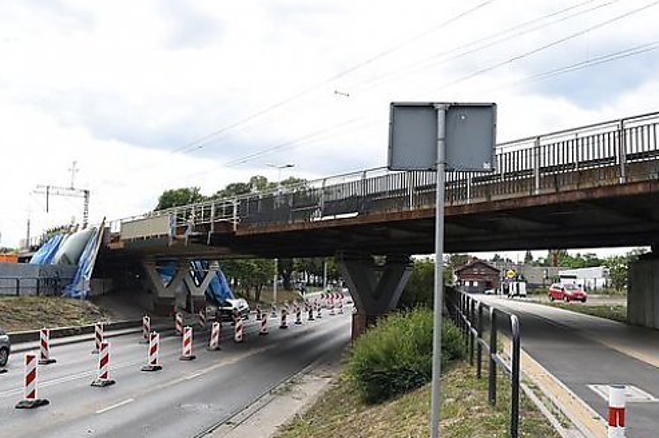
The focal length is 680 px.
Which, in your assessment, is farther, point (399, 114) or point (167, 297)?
point (167, 297)

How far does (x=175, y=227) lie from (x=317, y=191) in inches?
470

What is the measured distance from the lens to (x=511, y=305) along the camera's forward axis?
47.6 m

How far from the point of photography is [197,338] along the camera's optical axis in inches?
1375

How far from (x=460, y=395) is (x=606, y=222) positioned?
12567mm

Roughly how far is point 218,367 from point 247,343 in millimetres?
8945

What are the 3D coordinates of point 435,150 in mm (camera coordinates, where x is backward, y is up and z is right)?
(-6265, 629, 970)

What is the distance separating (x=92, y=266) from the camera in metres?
45.1

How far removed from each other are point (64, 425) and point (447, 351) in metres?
7.55

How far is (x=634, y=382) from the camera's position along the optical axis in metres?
10.6

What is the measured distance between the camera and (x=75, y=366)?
2237 centimetres

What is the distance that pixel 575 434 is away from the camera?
6.95 metres

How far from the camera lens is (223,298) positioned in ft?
201

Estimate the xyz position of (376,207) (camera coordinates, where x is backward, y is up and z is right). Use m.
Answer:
(-23.03, 0.38, 1.58)

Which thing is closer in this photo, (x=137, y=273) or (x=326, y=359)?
(x=326, y=359)

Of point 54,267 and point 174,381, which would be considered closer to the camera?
point 174,381

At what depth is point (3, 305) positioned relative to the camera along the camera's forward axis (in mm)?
34649

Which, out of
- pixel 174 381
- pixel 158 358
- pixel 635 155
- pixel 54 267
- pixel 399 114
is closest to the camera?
pixel 399 114

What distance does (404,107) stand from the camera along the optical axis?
6309mm

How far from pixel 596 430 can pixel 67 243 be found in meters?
45.7

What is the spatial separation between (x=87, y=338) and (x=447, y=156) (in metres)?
30.5

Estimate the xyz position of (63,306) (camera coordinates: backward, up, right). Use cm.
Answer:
(-3889, -493, -1490)

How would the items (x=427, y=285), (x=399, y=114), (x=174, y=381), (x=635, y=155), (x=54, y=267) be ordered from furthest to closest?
1. (x=54, y=267)
2. (x=427, y=285)
3. (x=174, y=381)
4. (x=635, y=155)
5. (x=399, y=114)
